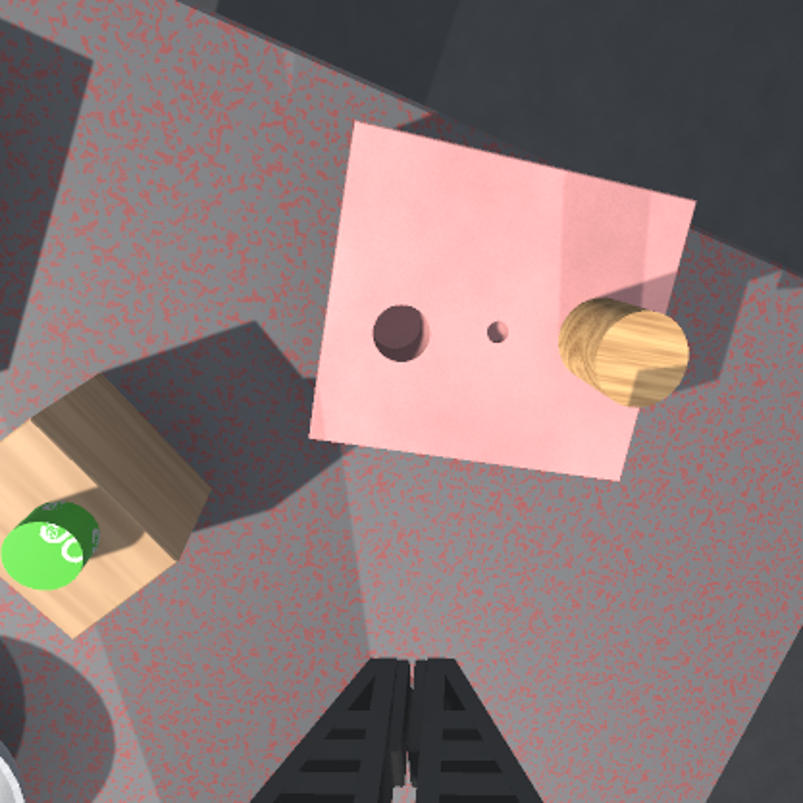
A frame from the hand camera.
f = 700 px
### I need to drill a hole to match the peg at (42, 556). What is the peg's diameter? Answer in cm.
2.2 centimetres.

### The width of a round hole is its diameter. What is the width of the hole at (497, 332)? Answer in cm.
0.7 centimetres.

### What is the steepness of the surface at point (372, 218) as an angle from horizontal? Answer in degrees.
0°.

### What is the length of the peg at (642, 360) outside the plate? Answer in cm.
3.3 centimetres.

